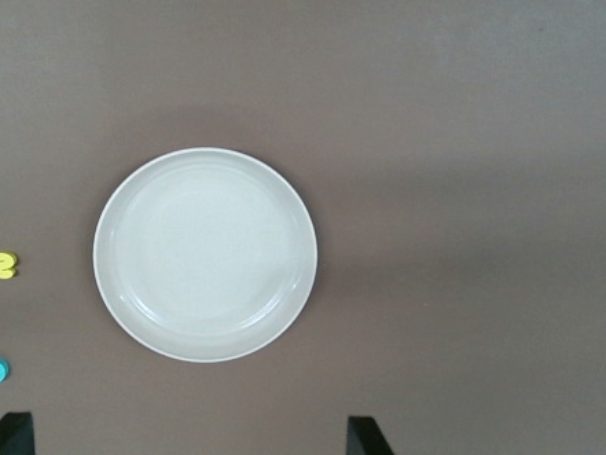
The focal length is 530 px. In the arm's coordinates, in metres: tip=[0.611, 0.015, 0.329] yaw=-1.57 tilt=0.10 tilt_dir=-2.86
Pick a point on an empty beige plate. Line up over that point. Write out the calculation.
Empty beige plate: at (206, 253)
Where the gripper would land: (204, 222)
Error right in the image: about 0.001 m
Error up in the image: about -0.029 m
Image right, in the arm's axes = (cos(yaw), sin(yaw)) = (cos(-1.57), sin(-1.57)) = (0.001, -1.000)
Image up, in the arm's axes = (-sin(yaw), cos(yaw)) = (1.000, 0.001)
Move = error right * image right + error up * image up = 0.001 * (0.001, -1.000) + (-0.029) * (1.000, 0.001) = (-0.029, -0.001) m
Goal = tip + move = (0.611, 0.015) + (-0.029, -0.001) = (0.582, 0.014) m
Distance to move = sqrt((-0.029)^2 + (-0.001)^2) = 0.029 m
Lined up before the move (within 0.02 m)? 0.029 >= 0.02, so no
